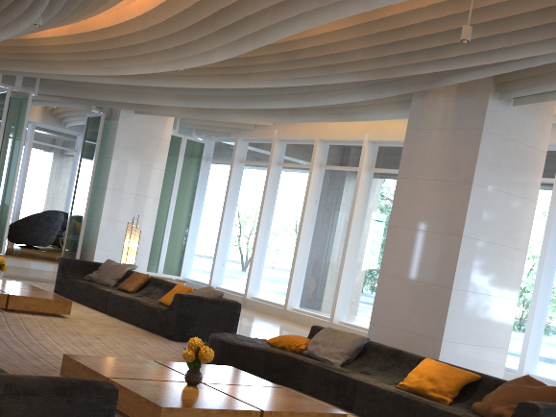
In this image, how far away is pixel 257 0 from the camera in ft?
29.0

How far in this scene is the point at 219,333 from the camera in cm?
904

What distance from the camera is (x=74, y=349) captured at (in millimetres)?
8225

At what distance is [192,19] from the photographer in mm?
10253

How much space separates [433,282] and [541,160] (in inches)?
83.0

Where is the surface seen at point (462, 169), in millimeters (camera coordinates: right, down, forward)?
(2171, -453, 10064)

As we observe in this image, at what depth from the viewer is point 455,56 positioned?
29.3ft

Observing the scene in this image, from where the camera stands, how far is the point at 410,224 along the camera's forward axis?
34.7 feet

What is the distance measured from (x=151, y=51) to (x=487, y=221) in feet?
16.9

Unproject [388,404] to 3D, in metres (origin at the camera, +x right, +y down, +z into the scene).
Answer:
(0.94, 1.66, 7.13)

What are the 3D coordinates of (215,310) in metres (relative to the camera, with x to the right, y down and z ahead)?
(-0.76, 1.25, 10.37)

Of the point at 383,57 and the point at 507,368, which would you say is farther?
the point at 507,368

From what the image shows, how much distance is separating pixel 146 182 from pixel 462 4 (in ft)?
36.2

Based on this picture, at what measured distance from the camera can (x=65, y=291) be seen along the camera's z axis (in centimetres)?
1270

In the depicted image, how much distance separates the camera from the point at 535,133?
10.5m

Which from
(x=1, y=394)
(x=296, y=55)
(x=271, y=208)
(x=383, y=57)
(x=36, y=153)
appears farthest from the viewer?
(x=36, y=153)

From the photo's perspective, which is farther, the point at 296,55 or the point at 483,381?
the point at 296,55

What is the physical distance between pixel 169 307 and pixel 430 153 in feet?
12.2

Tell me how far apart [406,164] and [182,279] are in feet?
32.0

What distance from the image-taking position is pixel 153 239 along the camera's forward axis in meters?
18.8

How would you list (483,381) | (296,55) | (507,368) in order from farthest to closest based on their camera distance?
(507,368) → (296,55) → (483,381)

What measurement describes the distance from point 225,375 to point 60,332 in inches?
113

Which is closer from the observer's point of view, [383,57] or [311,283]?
[383,57]
